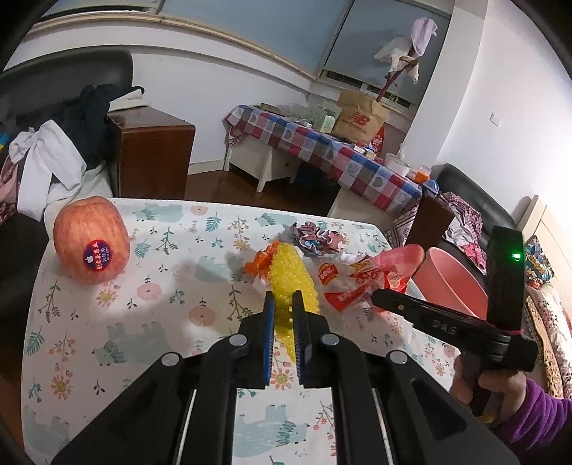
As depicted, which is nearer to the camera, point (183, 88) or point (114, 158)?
point (114, 158)

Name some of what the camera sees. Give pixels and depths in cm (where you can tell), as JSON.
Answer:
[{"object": "pink bin", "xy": [454, 282], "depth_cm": 42.8}, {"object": "yellow foam fruit net", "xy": [290, 275]}, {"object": "orange-printed wrapper", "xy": [262, 259], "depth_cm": 20.8}, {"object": "floral tablecloth", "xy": [150, 314], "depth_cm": 15.7}, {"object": "blue sticker", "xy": [97, 255], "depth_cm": 12.7}, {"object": "crumpled pink-and-blue paper", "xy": [318, 238], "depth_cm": 27.8}]

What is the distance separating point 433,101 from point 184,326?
1.850m

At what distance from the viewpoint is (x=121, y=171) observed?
337 mm

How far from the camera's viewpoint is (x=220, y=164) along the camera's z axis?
156.3cm

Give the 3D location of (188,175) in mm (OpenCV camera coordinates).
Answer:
(-663, -466, 1375)

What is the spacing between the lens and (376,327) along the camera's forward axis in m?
0.237

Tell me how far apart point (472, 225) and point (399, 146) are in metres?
0.863

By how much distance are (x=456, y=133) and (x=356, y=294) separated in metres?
1.781

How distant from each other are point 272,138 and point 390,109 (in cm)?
104.2

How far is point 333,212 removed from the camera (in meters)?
1.294

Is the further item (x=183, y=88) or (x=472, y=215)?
(x=472, y=215)

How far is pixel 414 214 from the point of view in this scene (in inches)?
36.92

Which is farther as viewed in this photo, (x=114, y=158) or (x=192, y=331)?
(x=114, y=158)

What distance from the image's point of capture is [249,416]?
12.4 cm

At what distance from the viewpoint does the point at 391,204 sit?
3.383ft

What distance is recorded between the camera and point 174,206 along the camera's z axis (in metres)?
0.258

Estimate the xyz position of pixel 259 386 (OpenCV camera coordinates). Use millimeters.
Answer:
(-9, 50, 65)
